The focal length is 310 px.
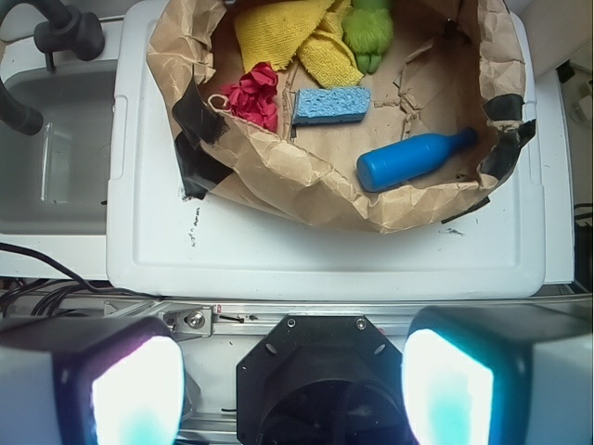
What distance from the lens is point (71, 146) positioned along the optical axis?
1.057 ft

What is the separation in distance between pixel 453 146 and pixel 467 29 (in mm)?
97

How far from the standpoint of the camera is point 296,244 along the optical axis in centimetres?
27.8

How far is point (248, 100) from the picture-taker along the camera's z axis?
267 mm

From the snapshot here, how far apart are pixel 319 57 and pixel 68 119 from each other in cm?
27.9

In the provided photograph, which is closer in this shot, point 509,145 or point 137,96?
point 509,145

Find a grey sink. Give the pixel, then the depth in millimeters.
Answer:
(50, 158), 323 millimeters

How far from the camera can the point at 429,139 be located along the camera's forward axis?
26.5cm

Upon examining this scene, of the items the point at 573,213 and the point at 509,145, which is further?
the point at 573,213

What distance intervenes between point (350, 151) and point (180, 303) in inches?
8.54

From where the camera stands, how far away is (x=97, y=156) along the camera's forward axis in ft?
1.047

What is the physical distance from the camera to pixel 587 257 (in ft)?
0.911

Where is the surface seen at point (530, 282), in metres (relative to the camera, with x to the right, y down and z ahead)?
(0.234, 0.052, 0.271)

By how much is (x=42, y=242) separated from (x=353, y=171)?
32.7 centimetres

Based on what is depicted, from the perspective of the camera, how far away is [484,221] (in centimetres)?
27.6

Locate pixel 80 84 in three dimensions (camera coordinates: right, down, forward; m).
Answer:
(-0.222, -0.157, 0.319)

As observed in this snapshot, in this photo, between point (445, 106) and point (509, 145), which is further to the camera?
point (445, 106)

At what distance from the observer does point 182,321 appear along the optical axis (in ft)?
0.923
